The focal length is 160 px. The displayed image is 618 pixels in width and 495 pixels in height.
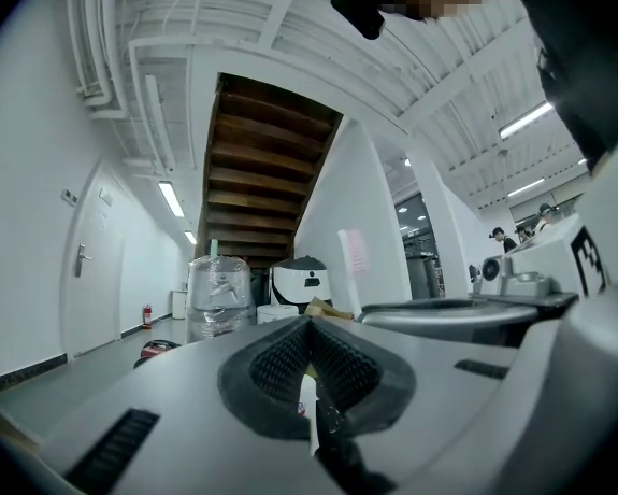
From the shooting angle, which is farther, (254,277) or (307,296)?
(254,277)

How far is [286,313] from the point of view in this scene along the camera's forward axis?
0.991 meters

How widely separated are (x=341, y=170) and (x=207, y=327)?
6.249 ft

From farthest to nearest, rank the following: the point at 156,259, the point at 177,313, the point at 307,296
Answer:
the point at 177,313, the point at 156,259, the point at 307,296

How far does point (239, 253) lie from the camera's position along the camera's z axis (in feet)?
7.253

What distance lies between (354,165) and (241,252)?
1832mm

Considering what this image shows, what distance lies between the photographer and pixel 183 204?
278.6 cm

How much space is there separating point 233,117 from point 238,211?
1.065 meters

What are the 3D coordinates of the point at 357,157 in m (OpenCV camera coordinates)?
(0.477, -0.874, 1.429)

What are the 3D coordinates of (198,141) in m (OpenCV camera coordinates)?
(-1.195, -1.132, 1.347)

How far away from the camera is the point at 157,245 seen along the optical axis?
2642 millimetres

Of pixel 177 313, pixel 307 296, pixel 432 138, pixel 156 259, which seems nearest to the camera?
pixel 307 296

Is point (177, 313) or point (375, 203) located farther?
point (177, 313)

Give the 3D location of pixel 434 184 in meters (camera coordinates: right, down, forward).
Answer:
(1.412, -0.686, 1.489)

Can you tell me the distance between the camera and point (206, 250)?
1933 mm

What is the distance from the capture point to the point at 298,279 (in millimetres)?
1401

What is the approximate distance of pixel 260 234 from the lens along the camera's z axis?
2.228 meters

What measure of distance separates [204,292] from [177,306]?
3.534 m

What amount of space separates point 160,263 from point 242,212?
2670 millimetres

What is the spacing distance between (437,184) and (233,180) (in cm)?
222.2

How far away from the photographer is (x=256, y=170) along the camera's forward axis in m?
1.629

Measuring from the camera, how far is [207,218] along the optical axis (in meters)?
1.732
